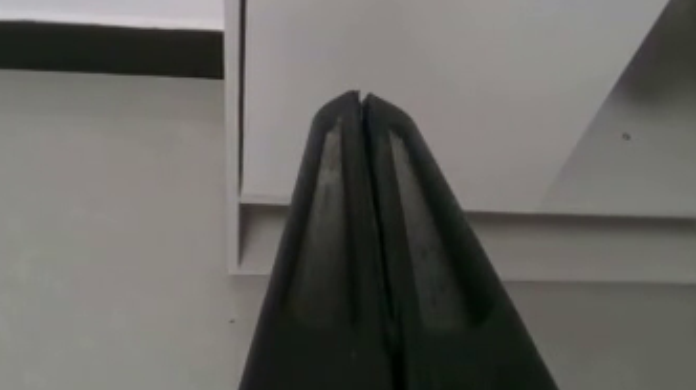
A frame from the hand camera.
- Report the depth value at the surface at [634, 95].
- Depth: 21.9 inches.
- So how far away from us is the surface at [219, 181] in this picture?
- Estimated at 23.9 inches.
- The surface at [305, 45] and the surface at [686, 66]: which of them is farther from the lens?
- The surface at [686, 66] is the farther one.
